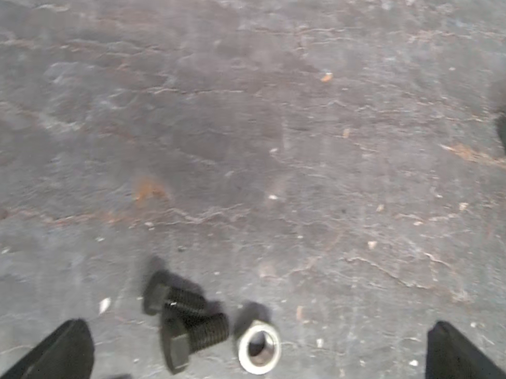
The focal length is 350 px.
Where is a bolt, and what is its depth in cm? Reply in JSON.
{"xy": [197, 335], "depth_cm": 17.6}
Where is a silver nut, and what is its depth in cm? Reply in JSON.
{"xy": [259, 344], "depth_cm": 19.7}
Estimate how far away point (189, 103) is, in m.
0.212
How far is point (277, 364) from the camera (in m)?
0.200
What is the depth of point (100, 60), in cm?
20.0
